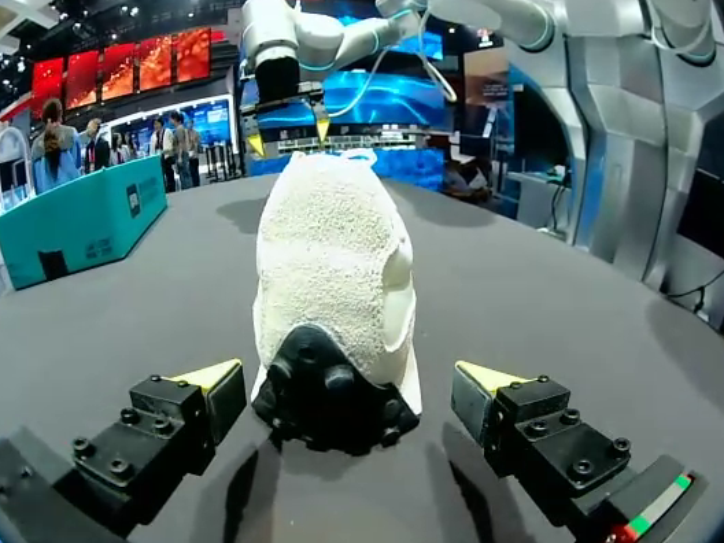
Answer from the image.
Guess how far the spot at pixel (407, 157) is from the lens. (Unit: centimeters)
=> 273.8cm
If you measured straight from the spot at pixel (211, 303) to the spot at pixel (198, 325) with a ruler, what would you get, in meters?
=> 0.032m
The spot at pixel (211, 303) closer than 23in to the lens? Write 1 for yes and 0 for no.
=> 1
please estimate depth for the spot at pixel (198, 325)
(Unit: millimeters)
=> 210mm
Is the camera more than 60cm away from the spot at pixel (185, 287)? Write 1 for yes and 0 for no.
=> 0
